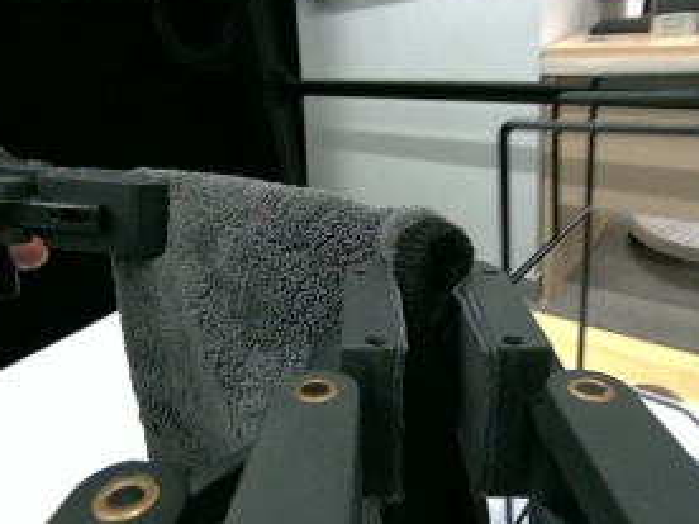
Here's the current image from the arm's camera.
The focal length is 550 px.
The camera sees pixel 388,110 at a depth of 1.704 metres.
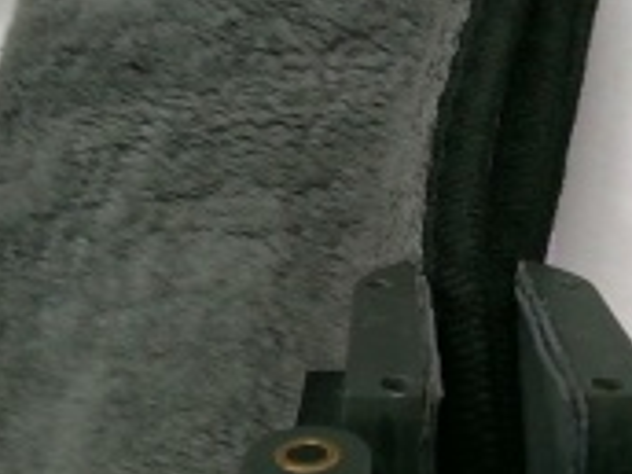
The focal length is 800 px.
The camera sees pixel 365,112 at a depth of 0.143 metres.
